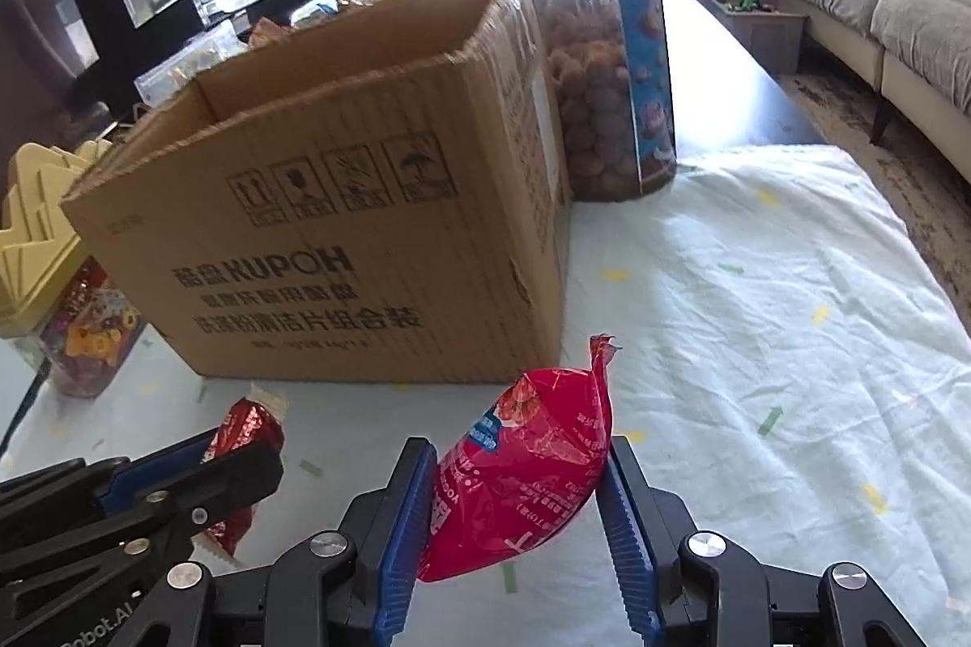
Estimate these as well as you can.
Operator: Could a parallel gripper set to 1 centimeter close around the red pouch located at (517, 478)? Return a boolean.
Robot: False
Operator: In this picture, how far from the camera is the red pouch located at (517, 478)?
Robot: Depth: 10.0 centimeters.
